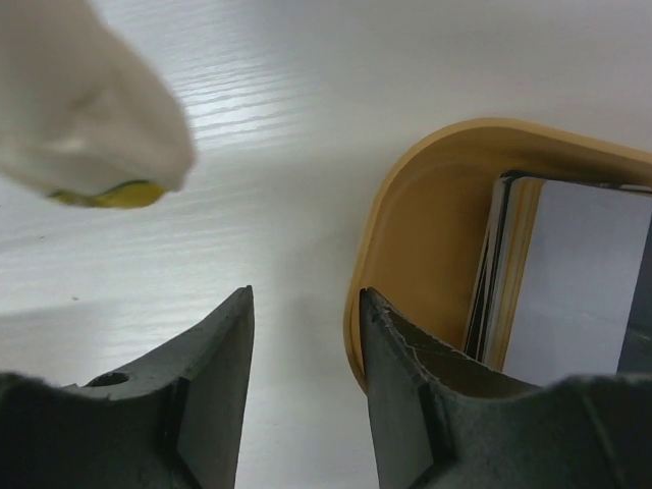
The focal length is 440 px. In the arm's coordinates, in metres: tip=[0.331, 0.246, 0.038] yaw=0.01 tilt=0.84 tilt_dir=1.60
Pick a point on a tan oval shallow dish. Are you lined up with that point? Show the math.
Tan oval shallow dish: pixel (418, 260)
Where the gripper would land if it went straight down: (307, 283)
Error right in the picture ~ 0.043 m
Error up in the picture ~ 0.010 m
Picture right, in the arm's axes = (cos(yaw), sin(yaw)) = (cos(0.01), sin(0.01)) = (1.000, 0.010)
Picture up, in the arm's axes = (-sin(yaw), cos(yaw)) = (-0.010, 1.000)
Move = error right * picture right + error up * picture up = 0.043 * (1.000, 0.010) + 0.010 * (-0.010, 1.000) = (0.043, 0.010) m
Target = tip + move = (0.331, 0.246) + (0.043, 0.010) = (0.374, 0.256) m
Length of the move = sqrt(0.043**2 + 0.010**2) = 0.044 m
Lined up (within 0.02 m)? 0.044 >= 0.02, so no
